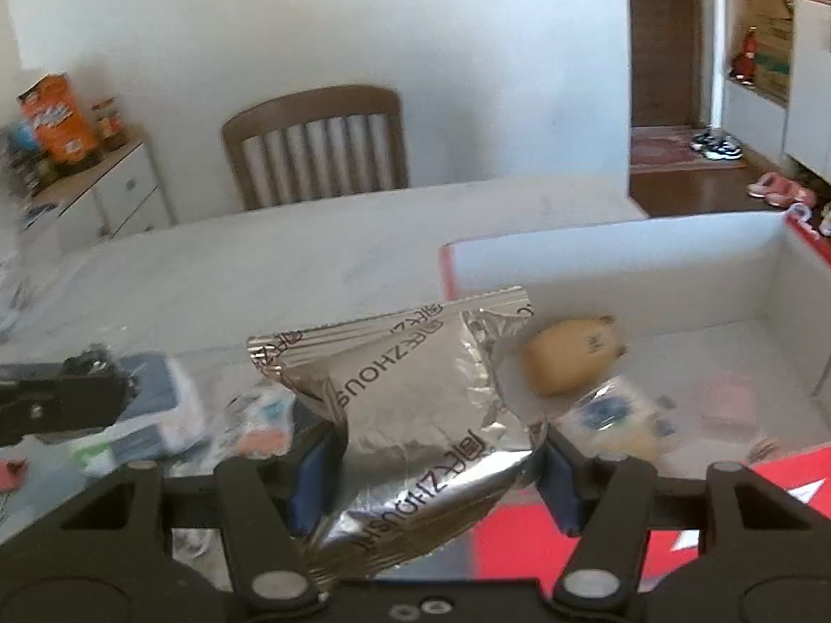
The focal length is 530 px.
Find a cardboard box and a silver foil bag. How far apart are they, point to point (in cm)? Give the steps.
Cardboard box: pixel (746, 294), depth ~ 39.4 cm
Silver foil bag: pixel (435, 447), depth ~ 11.7 cm
Difference across the image ~ 26.5 cm
Depth difference = 39.4 - 11.7 = 27.7 cm
Total distance = sqrt(difference across the image**2 + depth difference**2) = sqrt(26.5**2 + 27.7**2) = 38.3 cm
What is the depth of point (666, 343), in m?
0.406
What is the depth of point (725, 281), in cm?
38.6
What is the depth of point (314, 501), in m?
0.105
